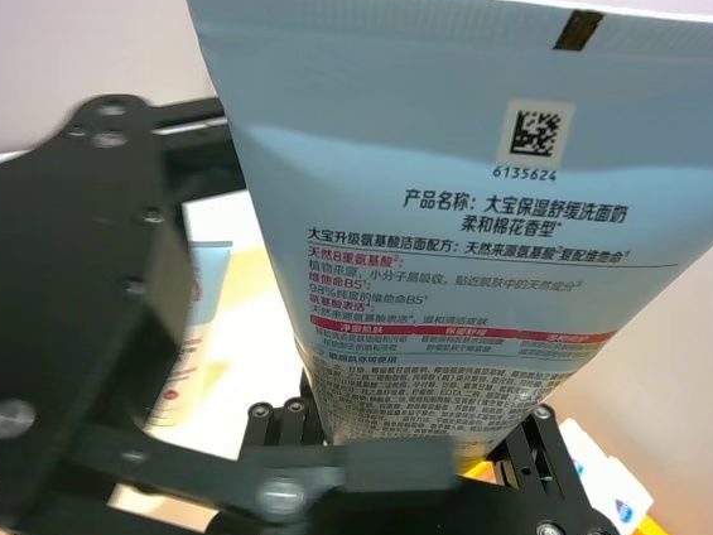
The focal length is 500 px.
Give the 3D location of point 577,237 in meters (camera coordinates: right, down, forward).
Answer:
(0.030, -0.004, 0.066)

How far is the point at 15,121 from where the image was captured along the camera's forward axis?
1.757 ft

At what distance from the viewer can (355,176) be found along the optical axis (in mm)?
62

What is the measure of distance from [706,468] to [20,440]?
1.243ft

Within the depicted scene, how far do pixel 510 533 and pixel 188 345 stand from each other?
0.269 m

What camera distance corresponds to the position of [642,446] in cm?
34.0

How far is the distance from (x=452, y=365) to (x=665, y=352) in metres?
0.284

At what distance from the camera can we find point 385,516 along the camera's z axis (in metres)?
0.108

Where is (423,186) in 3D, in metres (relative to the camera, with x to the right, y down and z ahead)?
(0.008, -0.010, 0.062)

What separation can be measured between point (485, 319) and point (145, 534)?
0.211 ft

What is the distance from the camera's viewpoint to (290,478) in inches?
2.95

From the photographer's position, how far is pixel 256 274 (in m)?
0.462

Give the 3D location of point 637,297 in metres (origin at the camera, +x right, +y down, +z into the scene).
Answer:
(0.044, 0.005, 0.076)

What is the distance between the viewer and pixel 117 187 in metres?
0.096

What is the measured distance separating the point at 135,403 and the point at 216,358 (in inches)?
14.47

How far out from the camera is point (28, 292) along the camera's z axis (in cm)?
8.1

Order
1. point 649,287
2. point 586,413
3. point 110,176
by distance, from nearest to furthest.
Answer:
1. point 649,287
2. point 110,176
3. point 586,413

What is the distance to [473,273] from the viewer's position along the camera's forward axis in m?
0.072

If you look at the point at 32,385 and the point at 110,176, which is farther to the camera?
the point at 110,176

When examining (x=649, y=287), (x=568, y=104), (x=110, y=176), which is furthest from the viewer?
(x=110, y=176)

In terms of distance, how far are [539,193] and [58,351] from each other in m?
0.074

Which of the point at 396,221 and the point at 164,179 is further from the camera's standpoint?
the point at 164,179

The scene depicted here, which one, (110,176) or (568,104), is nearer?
(568,104)
